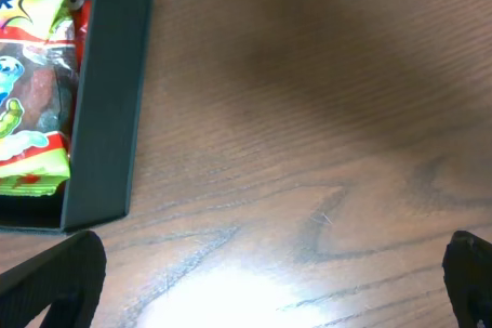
how far away is the Haribo bag at column 2, row 55 from the camera in this shot
Reply in plain English.
It's roughly 180 mm from the lens.
In the end effector's frame, what is the left/right and up/down move toward the Haribo bag at column 2, row 55? Reply in plain English.
141 mm left and 32 mm up in the gripper's own frame.
